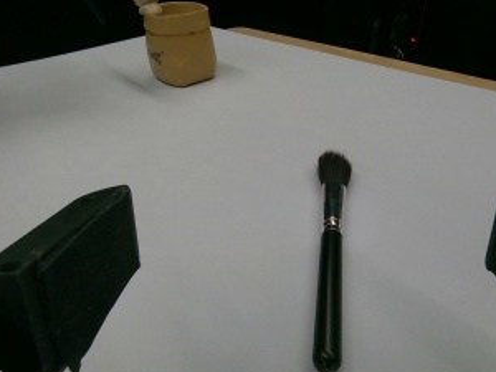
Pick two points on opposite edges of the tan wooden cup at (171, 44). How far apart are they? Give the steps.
Physical span ≈ 7.1 cm
Edges: (148, 48), (212, 38)
Span in pixels = √((212 − 148)² + (48 − 38)²) = 65 px
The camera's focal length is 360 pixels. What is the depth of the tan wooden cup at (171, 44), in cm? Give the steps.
Distance = focal length × physical span / span in pixels = 360 × 7.1 / 65 = 39.3 cm
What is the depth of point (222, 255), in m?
0.198
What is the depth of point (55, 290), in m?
0.061
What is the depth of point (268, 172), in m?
0.263
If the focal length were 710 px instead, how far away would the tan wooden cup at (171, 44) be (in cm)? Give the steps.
Distance = focal length × physical span / span in pixels = 710 × 7.1 / 65 = 77.6 cm
